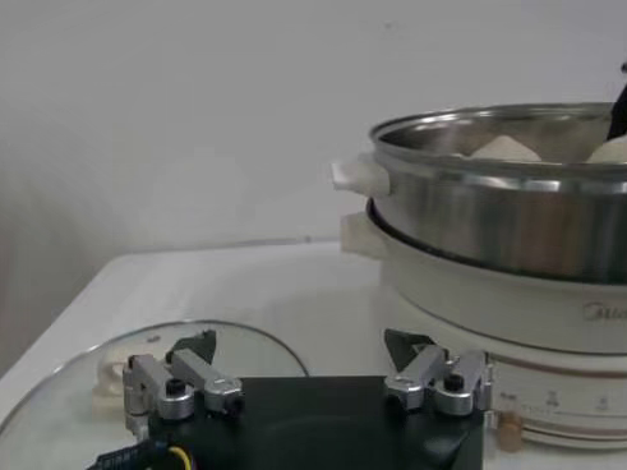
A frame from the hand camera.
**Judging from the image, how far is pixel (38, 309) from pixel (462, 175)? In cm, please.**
77.8 cm

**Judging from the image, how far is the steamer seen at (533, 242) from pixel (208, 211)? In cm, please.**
52.6 cm

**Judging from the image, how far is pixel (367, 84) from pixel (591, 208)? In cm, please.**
44.4 cm

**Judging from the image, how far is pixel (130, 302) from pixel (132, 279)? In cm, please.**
7.5 cm

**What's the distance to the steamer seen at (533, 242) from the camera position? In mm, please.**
266 mm

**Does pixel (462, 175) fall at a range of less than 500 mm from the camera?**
Yes

